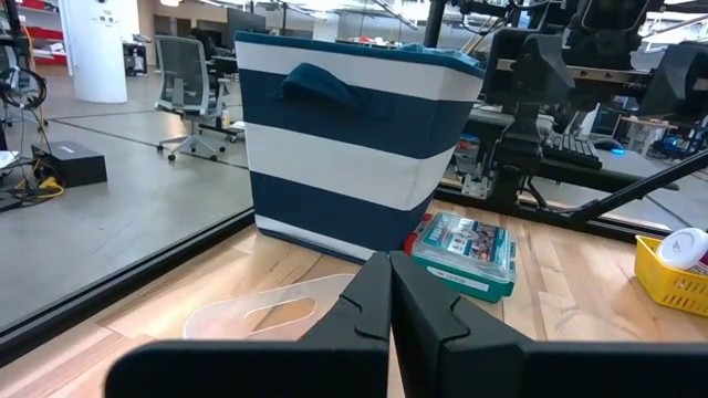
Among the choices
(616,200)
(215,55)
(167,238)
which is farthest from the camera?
(215,55)

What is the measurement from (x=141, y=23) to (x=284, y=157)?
223.87 inches

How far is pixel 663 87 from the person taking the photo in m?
0.278

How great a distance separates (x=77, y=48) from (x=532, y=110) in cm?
579.5

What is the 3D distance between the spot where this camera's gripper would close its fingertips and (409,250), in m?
0.343

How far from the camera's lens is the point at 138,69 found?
5514 mm

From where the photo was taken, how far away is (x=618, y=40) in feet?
1.001

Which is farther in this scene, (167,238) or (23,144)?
(23,144)

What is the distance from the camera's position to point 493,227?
51.8cm

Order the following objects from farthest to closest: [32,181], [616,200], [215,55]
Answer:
[215,55]
[32,181]
[616,200]

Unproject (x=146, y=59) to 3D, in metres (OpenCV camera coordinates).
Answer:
(-3.327, -2.261, 5.603)

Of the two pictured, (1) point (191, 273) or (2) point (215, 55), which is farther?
(2) point (215, 55)

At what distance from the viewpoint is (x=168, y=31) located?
4.731 metres

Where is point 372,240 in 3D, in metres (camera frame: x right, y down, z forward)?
(0.019, 0.048, 0.450)

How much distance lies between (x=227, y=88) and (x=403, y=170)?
14.433ft

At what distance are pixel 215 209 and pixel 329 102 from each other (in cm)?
251.4

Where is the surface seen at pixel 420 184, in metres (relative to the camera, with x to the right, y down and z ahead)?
(0.074, -0.021, 0.420)

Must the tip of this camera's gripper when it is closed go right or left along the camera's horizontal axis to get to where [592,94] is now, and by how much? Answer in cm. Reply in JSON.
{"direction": "right", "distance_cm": 20.9}

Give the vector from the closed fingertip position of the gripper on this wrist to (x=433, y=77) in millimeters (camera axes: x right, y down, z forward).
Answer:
(64, -141, 240)

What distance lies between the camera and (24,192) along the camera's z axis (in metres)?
2.494

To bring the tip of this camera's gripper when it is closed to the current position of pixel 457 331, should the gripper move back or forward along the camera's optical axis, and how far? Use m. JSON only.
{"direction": "back", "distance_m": 0.049}

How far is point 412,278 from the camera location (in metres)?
0.086

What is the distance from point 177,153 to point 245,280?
390.0 centimetres

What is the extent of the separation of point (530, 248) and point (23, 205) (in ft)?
10.139

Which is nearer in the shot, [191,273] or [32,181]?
[191,273]

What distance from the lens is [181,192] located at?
9.463 ft

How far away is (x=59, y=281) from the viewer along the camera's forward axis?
5.698ft
